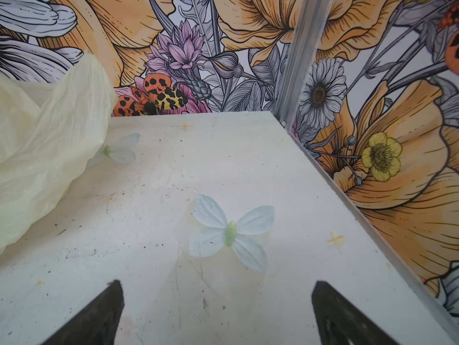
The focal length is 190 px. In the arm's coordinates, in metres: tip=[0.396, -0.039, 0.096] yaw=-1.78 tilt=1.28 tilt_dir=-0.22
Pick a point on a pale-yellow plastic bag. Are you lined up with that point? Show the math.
Pale-yellow plastic bag: at (35, 128)
Going straight down, the gripper lands at: (211, 336)
Offset right in the image ≈ -0.155 m
Offset up in the image ≈ 0.116 m
Image right, in the arm's axes = (cos(yaw), sin(yaw)) = (cos(-1.78), sin(-1.78)) = (-0.208, -0.978)
Image up, in the arm's axes = (-sin(yaw), cos(yaw)) = (0.978, -0.208)
Move = offset right × image right + offset up × image up = -0.155 × (-0.208, -0.978) + 0.116 × (0.978, -0.208) = (0.146, 0.127) m
Goal = tip + move = (0.396, -0.039) + (0.146, 0.127) = (0.542, 0.088) m
Distance to move = √(0.146² + 0.127²) = 0.194 m
Lined up (within 0.02 m)? 0.194 ≥ 0.02, so no
